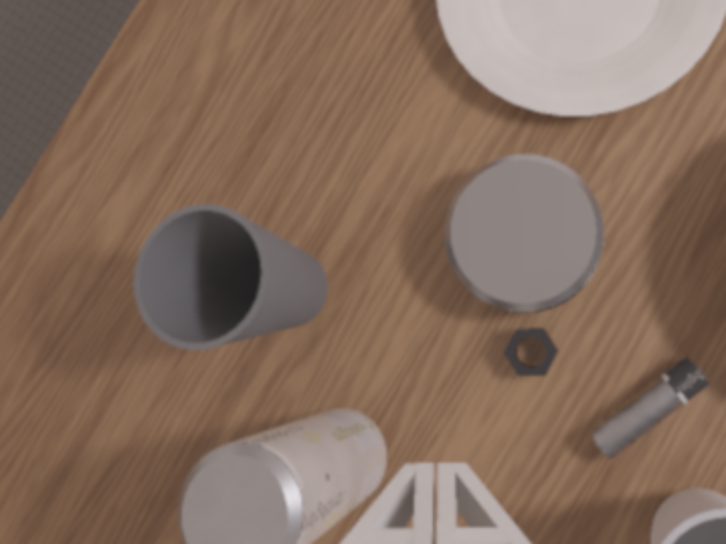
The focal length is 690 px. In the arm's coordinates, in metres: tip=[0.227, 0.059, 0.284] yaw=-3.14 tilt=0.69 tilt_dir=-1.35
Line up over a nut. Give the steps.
Nut: pixel (518, 363)
Going straight down, the gripper lands at: (535, 371)
Gap right in the image ≈ -0.010 m
Gap up in the image ≈ 0.004 m
Image right, in the arm's axes = (cos(yaw), sin(yaw)) = (cos(-3.14), sin(-3.14)) = (-1.000, -0.002)
Image up, in the arm's axes = (-sin(yaw), cos(yaw)) = (0.002, -1.000)
Move = gap right × image right + gap up × image up = -0.010 × (-1.000, -0.002) + 0.004 × (0.002, -1.000) = (0.010, -0.004) m
Target = tip + move = (0.227, 0.059) + (0.010, -0.004) = (0.237, 0.055) m
Length of the move = √(0.010² + (-0.004)²) = 0.011 m
Lined up before the move (within 0.02 m)? 0.011 < 0.02, so yes
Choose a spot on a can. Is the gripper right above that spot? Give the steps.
Can: pixel (524, 233)
Going straight down, the gripper lands at: (535, 371)
Gap right in the image ≈ -0.003 m
Gap up in the image ≈ 0.072 m
Image right, in the arm's axes = (cos(yaw), sin(yaw)) = (cos(-3.14), sin(-3.14)) = (-1.000, -0.002)
Image up, in the arm's axes = (-sin(yaw), cos(yaw)) = (0.002, -1.000)
Move = gap right × image right + gap up × image up = -0.003 × (-1.000, -0.002) + 0.072 × (0.002, -1.000) = (0.003, -0.072) m
Target = tip + move = (0.227, 0.059) + (0.003, -0.072) = (0.230, -0.013) m
Length of the move = √(0.003² + (-0.072)²) = 0.072 m
Lined up (within 0.02 m)? 0.072 ≥ 0.02, so no
